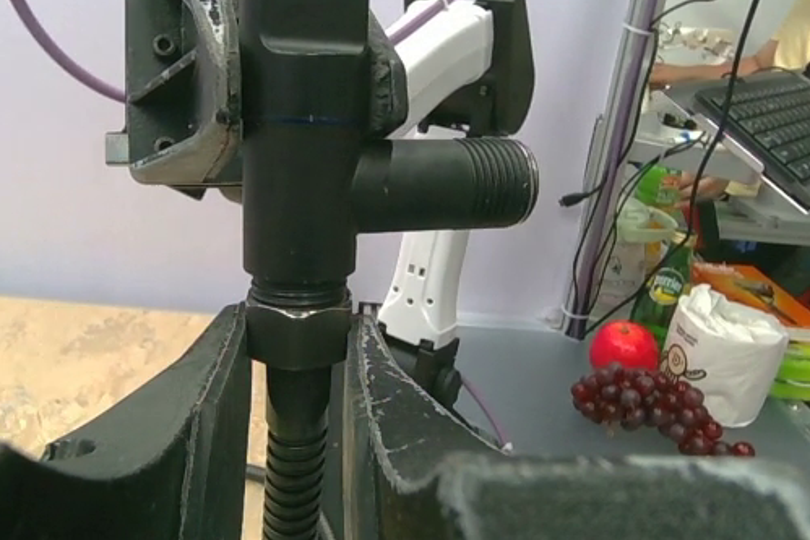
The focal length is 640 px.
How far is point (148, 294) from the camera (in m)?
0.942
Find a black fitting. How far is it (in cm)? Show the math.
Position in the image: (476, 182)
Endpoints: (443, 140), (447, 229)
Size in the image = sqrt((447 - 443)**2 + (229 - 140)**2) = 89 px
Actual size ~ 1.9 cm
Distance from the camera = focal length * actual size / size in the image = 640 * 1.9 / 89 = 13.7 cm
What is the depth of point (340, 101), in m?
0.119
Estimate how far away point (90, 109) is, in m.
0.844
